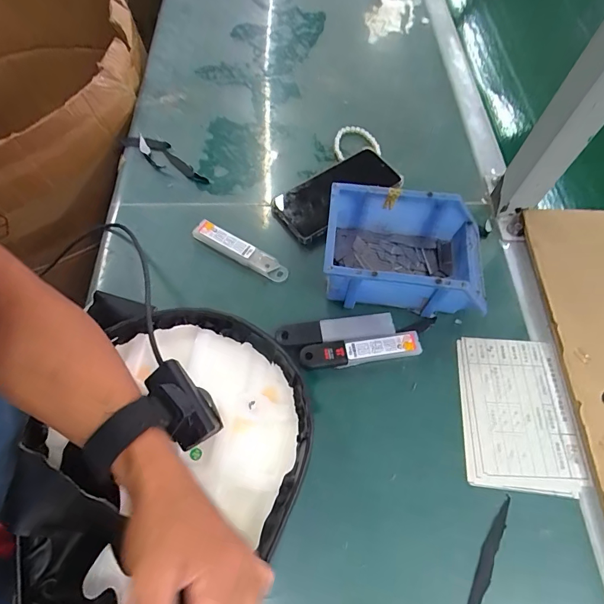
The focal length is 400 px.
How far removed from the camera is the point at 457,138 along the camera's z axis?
547 mm

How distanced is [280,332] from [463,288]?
19.0cm

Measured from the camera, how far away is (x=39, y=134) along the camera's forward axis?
503mm

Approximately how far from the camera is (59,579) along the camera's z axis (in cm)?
28.4

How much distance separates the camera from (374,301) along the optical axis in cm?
44.6

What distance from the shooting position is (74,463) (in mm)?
315

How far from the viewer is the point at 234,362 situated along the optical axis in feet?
1.239

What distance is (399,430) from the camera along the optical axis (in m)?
0.394

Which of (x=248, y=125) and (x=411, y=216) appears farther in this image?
(x=248, y=125)

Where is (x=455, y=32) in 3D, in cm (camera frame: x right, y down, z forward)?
(26.8, -47.2, 69.7)

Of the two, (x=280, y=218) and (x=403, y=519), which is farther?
(x=280, y=218)

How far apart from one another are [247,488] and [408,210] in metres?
0.329

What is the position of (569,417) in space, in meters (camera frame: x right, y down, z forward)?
(0.268, 0.115, 0.398)

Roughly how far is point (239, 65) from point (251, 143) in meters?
0.183

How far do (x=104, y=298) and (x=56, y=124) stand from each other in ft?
0.821

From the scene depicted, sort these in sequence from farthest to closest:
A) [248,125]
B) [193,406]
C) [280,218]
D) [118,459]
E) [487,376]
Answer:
1. [248,125]
2. [280,218]
3. [487,376]
4. [193,406]
5. [118,459]

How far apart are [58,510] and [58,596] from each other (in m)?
0.061

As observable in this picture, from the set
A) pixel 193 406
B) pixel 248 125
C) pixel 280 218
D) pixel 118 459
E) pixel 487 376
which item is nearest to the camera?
pixel 118 459

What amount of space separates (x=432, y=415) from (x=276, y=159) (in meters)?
0.403

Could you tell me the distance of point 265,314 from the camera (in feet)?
1.455

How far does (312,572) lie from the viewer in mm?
341

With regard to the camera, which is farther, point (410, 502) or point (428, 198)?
point (428, 198)

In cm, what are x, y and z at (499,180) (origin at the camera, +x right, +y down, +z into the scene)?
(25.1, -15.4, 50.5)
